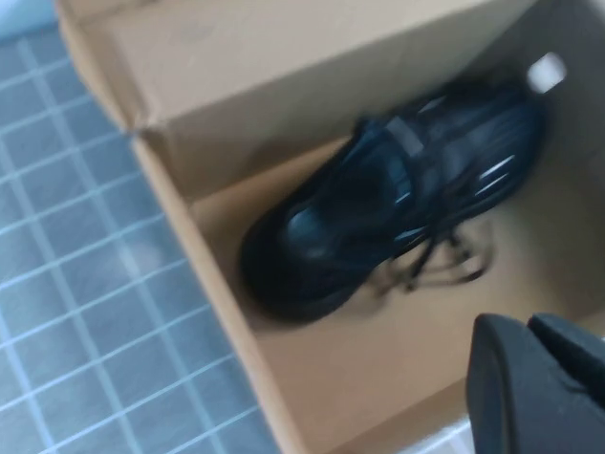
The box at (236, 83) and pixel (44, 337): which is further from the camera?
The farther one is pixel (44, 337).

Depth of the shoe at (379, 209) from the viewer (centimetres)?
Estimated at 36.3 cm.

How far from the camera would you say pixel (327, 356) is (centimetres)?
40.9 cm or so.

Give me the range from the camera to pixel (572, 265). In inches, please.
Pixel (572, 265) sits about 17.5 in away.

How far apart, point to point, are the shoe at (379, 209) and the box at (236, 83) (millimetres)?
Roughly 116 mm in a straight line.

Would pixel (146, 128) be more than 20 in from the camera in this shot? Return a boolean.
False

